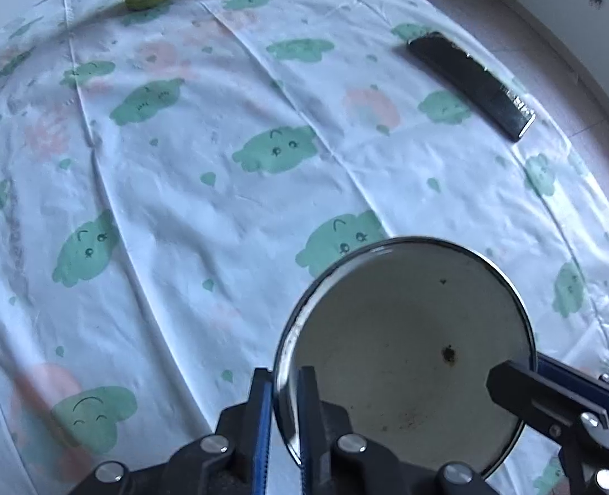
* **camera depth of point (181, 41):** 11.8 inches
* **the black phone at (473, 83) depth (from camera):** 12.3 inches
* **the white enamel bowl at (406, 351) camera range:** 5.8 inches
